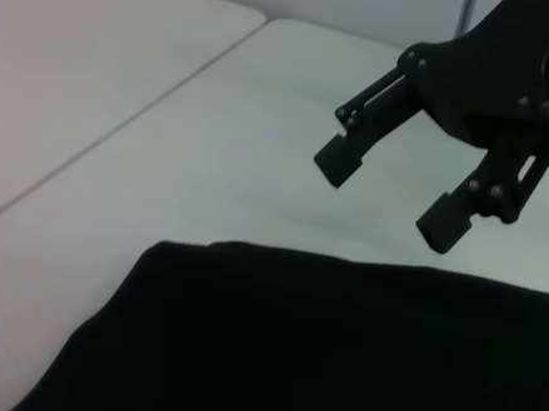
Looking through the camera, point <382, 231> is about 50.6 cm away.
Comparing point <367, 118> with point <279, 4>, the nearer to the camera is point <367, 118>.
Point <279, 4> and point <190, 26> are 12.2 cm apart.
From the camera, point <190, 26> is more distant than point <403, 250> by 27.6 cm.
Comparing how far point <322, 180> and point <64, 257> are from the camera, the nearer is point <64, 257>.
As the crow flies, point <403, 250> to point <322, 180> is 9.2 cm.
